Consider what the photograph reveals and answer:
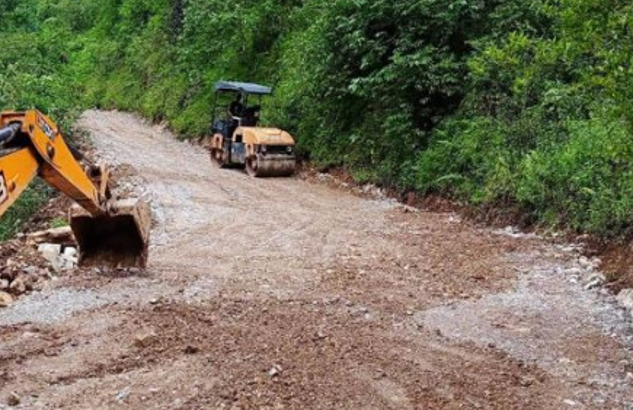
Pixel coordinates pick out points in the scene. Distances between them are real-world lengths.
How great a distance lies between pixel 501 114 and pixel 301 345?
26.1ft

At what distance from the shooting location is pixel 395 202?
13648 millimetres

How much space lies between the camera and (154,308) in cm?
634

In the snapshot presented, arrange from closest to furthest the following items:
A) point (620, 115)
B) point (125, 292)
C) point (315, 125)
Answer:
1. point (620, 115)
2. point (125, 292)
3. point (315, 125)

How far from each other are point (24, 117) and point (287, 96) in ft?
44.3

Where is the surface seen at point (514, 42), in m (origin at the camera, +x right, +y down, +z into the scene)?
(1.71, -1.41, 6.52)

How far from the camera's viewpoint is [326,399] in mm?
4668

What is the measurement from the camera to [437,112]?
46.5 ft

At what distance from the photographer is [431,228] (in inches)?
431

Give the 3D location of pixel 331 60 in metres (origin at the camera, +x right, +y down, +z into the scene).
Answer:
(0.30, -3.08, 15.66)

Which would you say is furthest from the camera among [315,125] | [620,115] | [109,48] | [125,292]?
[109,48]

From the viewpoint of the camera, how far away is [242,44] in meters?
24.2

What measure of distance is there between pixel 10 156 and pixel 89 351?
1.54 meters

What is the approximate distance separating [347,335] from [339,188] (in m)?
9.53

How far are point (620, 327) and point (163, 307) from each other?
378cm

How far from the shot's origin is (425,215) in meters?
12.2

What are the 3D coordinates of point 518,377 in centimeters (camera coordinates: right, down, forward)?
(134, 114, 519)

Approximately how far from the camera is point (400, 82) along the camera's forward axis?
46.2 feet

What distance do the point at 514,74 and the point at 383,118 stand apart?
10.8ft

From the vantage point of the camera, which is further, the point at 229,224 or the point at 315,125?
the point at 315,125

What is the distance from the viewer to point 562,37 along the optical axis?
5585 millimetres

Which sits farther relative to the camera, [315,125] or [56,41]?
[56,41]

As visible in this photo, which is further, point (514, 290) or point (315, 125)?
point (315, 125)
